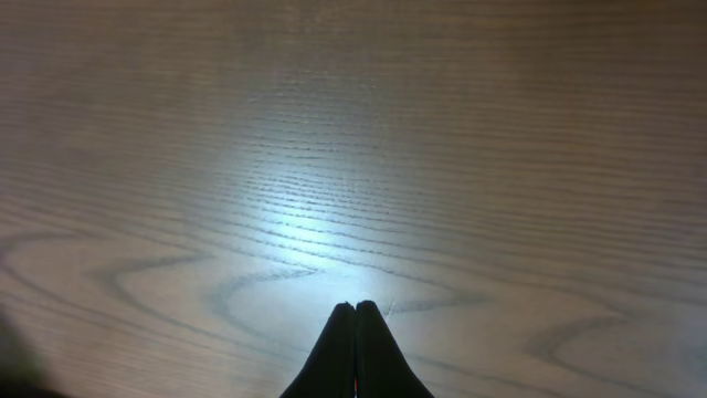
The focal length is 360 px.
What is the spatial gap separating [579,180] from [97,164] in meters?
0.313

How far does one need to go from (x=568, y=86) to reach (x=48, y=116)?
332mm

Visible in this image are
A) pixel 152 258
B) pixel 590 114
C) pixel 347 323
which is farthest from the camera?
pixel 152 258

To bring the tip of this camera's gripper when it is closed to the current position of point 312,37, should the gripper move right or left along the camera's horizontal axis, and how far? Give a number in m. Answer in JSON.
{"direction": "left", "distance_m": 0.021}

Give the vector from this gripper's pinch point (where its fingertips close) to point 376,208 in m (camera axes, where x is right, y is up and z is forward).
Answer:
(0.016, 0.028, 0.130)

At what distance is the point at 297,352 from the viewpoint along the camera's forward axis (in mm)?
278

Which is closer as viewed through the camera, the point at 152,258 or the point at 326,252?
the point at 326,252

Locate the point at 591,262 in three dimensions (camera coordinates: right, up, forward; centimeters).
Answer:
(14.3, -3.9, 21.1)

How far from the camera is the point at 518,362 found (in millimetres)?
243

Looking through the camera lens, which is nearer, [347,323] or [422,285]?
[347,323]

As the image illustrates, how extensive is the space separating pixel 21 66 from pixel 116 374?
268 millimetres

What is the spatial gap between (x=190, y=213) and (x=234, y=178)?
0.153 ft

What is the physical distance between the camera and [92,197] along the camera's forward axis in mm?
265

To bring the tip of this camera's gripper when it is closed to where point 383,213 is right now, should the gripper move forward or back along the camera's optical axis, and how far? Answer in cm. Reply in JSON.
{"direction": "forward", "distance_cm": 13.1}

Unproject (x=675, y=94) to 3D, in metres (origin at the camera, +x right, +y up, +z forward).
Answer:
(0.161, 0.051, 0.176)

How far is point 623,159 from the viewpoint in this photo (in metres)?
0.189

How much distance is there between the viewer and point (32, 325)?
329 millimetres

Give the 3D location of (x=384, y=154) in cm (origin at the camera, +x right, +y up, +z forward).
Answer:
(2.1, 2.6, 21.3)

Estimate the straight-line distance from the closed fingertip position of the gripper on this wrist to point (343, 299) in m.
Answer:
0.163

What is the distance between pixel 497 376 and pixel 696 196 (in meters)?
0.162

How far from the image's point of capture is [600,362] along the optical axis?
0.231m

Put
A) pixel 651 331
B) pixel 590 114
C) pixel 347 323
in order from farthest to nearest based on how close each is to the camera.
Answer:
pixel 651 331
pixel 590 114
pixel 347 323

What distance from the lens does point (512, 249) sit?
217 millimetres

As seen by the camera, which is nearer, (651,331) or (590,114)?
(590,114)

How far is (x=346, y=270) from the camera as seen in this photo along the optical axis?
0.244 m

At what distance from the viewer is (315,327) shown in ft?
0.874

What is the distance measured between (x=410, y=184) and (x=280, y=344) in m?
0.165
